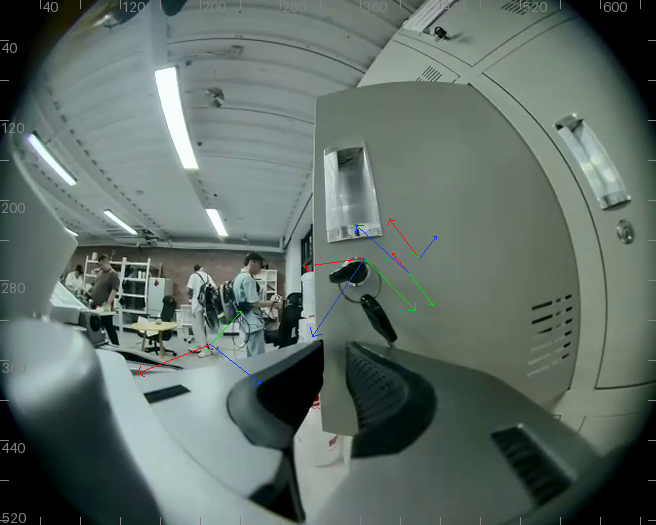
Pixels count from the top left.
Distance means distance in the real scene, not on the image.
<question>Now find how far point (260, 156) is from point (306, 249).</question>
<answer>approximately 2.20 metres</answer>
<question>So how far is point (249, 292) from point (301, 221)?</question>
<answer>approximately 2.04 metres</answer>
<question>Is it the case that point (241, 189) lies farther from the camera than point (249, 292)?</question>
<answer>yes</answer>
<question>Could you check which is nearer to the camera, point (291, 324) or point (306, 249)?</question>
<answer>point (291, 324)</answer>
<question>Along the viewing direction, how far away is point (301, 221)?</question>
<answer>approximately 3.15 metres</answer>
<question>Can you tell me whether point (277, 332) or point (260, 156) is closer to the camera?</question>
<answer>point (260, 156)</answer>
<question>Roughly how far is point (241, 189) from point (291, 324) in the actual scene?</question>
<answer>approximately 2.44 metres</answer>
